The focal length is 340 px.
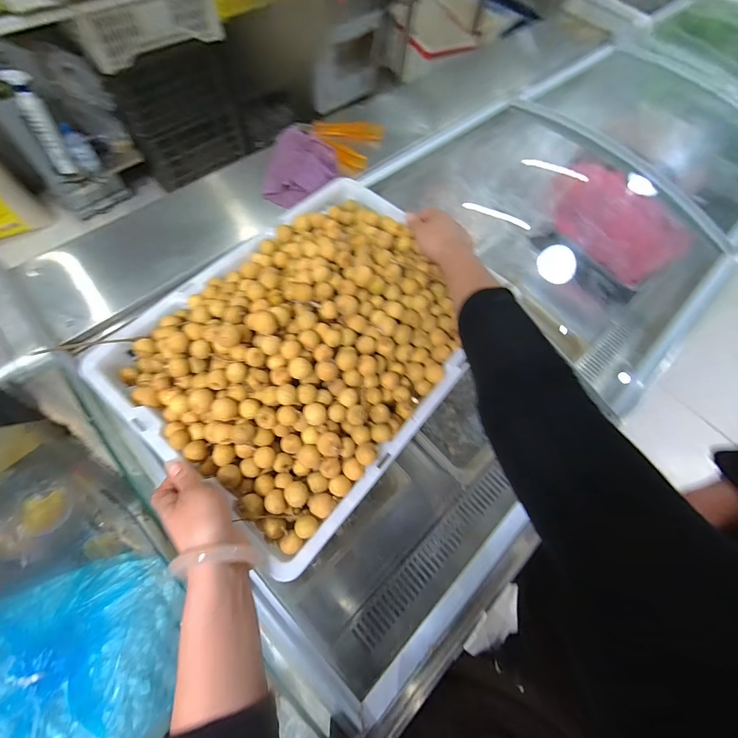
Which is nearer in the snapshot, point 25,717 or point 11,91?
point 25,717

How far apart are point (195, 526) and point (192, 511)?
0.042ft

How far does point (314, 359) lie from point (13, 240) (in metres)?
1.852

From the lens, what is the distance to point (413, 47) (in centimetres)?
184.5

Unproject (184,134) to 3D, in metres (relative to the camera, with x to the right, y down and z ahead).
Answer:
(-0.833, -1.058, 1.556)

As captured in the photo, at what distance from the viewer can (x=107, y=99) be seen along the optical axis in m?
1.295

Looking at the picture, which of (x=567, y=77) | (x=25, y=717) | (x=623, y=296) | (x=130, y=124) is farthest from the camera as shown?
(x=130, y=124)

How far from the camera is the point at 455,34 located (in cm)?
172.7

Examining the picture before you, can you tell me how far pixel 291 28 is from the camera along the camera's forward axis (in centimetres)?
149.3

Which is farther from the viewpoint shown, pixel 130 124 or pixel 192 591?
pixel 130 124

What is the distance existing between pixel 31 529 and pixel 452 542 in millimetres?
688

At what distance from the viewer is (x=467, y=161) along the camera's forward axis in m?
1.049

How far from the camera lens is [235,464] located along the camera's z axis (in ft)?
1.192

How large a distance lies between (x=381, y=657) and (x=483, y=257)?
0.935 m

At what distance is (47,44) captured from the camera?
112.6 centimetres

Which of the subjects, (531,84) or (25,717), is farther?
(531,84)

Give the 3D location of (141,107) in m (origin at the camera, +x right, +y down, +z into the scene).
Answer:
(-0.902, -1.033, 1.364)

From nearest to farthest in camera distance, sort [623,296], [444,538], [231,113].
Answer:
[444,538]
[623,296]
[231,113]

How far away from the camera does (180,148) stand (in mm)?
1579

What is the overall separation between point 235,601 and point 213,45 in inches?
76.10

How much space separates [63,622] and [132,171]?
172.6 centimetres

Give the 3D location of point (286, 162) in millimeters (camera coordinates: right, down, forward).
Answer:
(-173, -430, 718)

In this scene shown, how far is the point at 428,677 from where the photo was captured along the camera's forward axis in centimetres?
45.6
